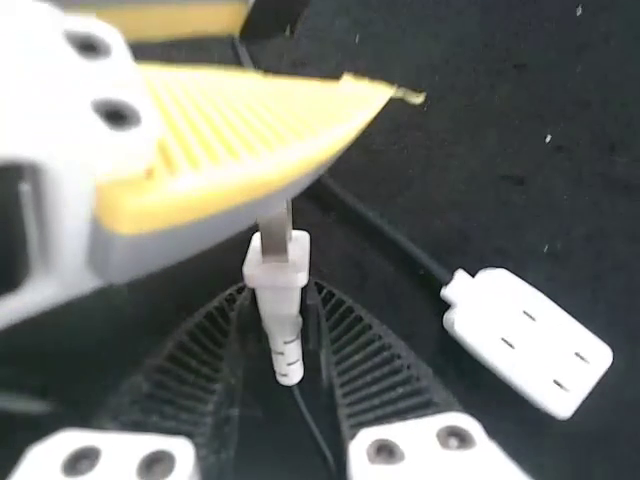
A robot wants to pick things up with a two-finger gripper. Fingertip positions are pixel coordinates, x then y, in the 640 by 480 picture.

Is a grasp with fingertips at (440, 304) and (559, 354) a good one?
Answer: No

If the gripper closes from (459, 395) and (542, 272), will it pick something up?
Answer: Yes

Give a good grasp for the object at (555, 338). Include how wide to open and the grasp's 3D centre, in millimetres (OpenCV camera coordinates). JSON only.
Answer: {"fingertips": [[460, 391], [544, 277]], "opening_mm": 52, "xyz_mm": [68, 36, 164]}

